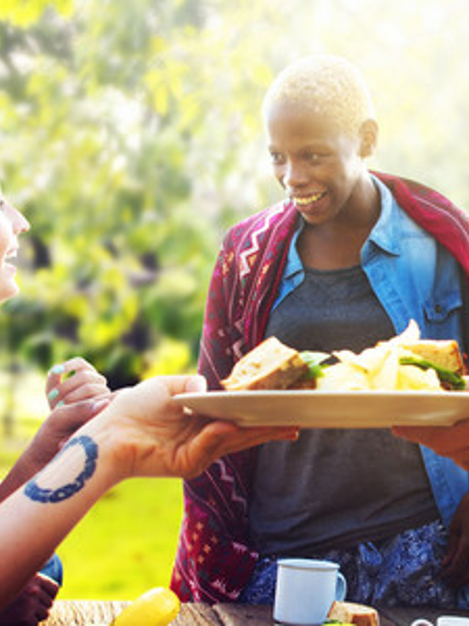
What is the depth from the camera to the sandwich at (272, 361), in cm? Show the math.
Edge pixels: (222, 379), (313, 378)
Physical span across the view ≈ 18.1 cm
Span in pixels = √((313 - 222)² + (379 - 378)²) = 91 px
Focal length ≈ 1070 px
Depth = focal length · physical span / span in pixels = 1070 · 18.1 / 91 = 212.8 cm
